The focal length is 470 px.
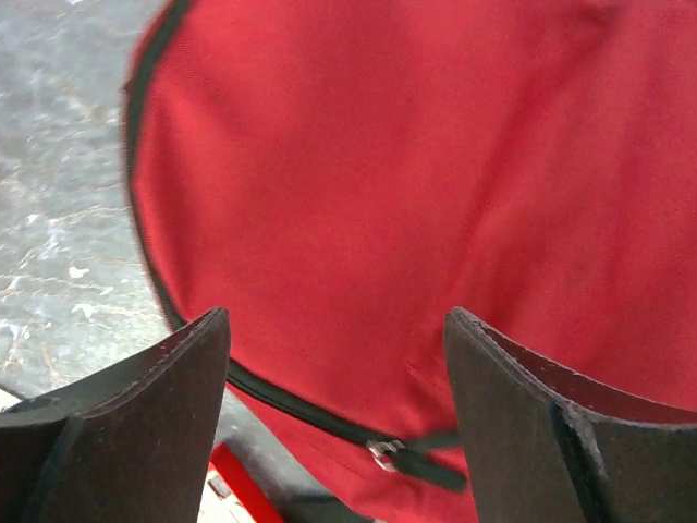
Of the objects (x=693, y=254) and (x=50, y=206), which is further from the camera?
(x=50, y=206)

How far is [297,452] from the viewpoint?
0.245 meters

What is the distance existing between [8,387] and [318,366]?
21.3cm

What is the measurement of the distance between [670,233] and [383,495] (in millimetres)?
211

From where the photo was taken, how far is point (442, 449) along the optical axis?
25.3 centimetres

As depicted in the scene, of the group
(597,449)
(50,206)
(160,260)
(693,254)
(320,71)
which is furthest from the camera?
(50,206)

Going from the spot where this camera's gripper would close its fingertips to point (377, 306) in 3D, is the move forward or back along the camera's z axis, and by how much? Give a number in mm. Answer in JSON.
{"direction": "forward", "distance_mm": 110}

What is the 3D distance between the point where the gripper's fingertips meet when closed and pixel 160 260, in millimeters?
108

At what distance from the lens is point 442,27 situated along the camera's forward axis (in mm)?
256

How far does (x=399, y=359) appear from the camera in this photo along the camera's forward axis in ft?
0.857

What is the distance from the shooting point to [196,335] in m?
0.114

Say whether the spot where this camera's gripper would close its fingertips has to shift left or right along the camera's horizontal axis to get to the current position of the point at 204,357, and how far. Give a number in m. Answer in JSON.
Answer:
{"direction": "left", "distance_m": 0.032}

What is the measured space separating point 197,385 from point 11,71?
30.8 centimetres

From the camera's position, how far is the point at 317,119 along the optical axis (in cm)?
23.8

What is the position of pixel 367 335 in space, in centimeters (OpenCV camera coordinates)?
(1.0, 4.0, 25.7)

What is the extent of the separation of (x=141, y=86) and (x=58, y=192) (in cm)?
13.9

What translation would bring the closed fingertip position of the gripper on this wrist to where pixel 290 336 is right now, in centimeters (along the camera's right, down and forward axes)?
(-2.6, 2.1, 9.1)

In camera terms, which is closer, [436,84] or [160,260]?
[160,260]

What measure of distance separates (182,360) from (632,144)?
252 mm

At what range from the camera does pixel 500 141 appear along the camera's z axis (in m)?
0.268

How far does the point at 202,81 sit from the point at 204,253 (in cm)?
7.9

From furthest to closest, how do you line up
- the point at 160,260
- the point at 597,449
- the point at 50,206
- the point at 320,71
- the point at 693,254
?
the point at 50,206
the point at 693,254
the point at 320,71
the point at 160,260
the point at 597,449

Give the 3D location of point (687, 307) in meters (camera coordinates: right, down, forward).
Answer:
(0.182, 0.025, 0.254)

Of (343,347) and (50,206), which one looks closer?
(343,347)

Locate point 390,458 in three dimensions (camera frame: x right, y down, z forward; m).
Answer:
(0.022, 0.103, 0.246)

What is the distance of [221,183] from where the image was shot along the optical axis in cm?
22.1

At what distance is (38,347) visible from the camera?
0.982 ft
